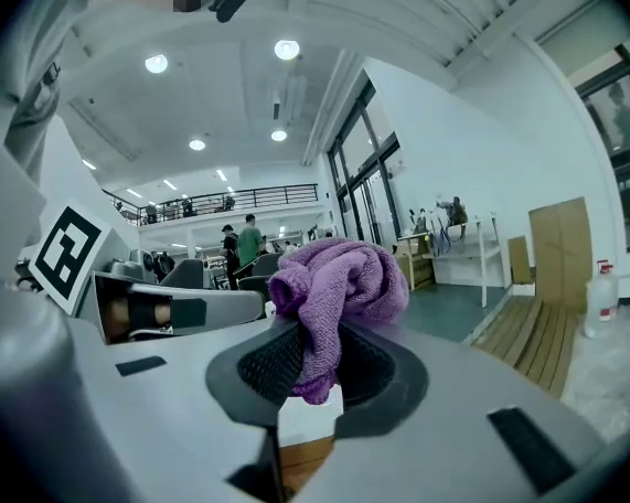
Measured from the camera, point (390, 164) is 11 ft away.
As for point (338, 174) and the cloth near (332, 289), the farther away is point (338, 174).
Point (356, 129) lies at roughly 13 ft from the camera.
